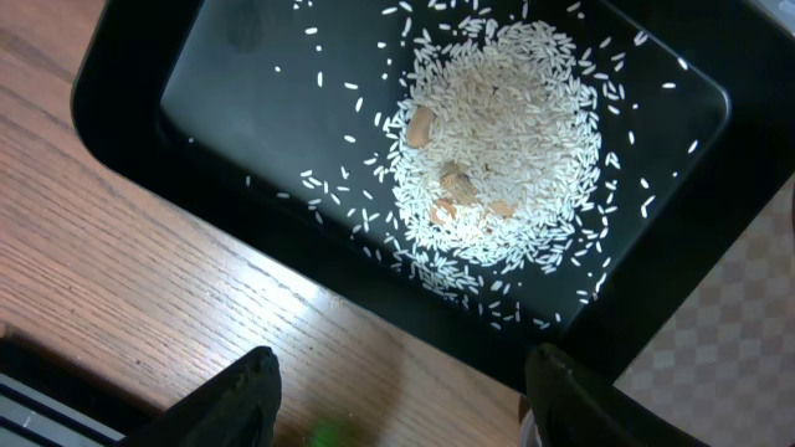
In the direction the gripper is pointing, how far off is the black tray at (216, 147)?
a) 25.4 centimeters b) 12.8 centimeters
b
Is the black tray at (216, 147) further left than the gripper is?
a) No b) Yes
b
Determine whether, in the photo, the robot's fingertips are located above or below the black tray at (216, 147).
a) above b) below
b
